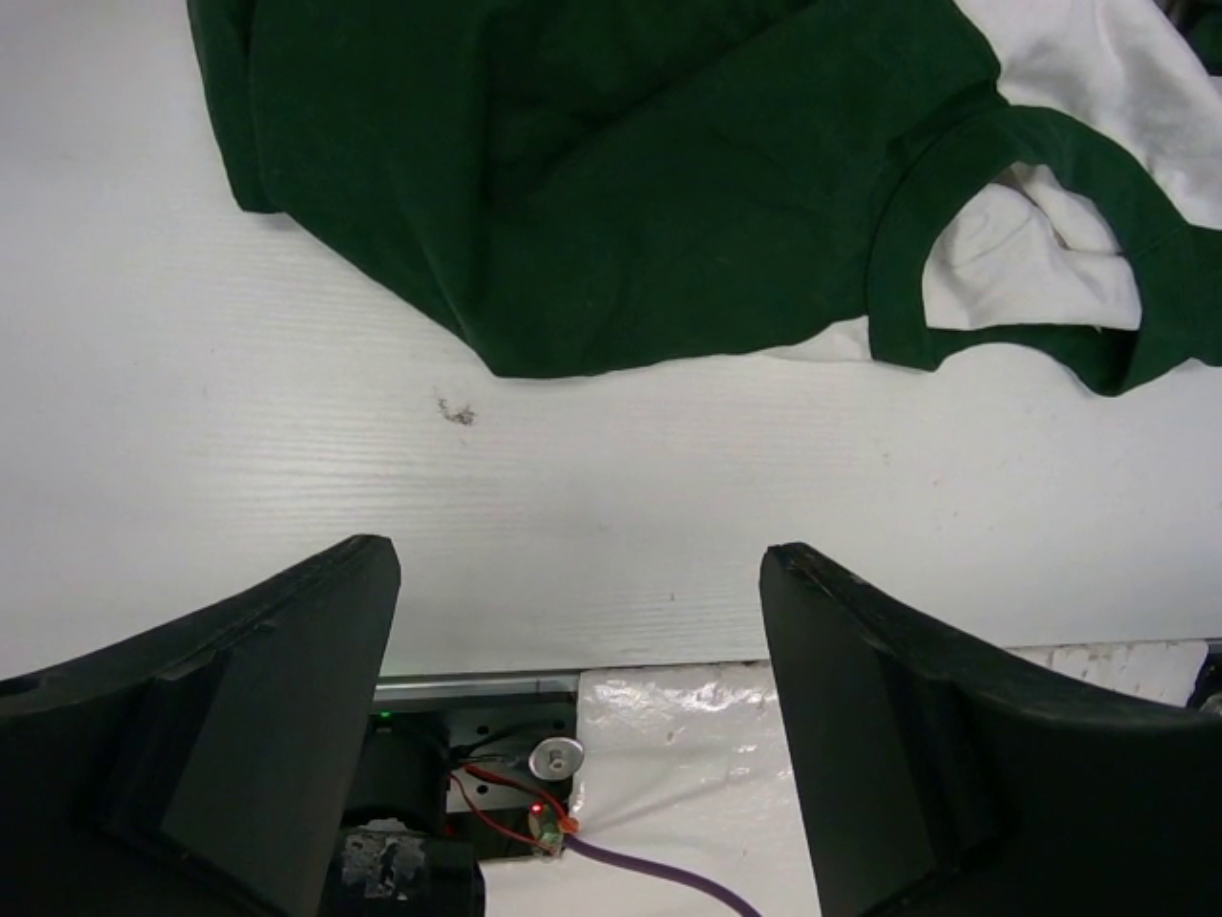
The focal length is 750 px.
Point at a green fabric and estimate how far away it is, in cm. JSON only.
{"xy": [604, 186], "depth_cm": 26.0}
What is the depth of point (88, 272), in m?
0.29
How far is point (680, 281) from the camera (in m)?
0.30
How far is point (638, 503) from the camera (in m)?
0.37
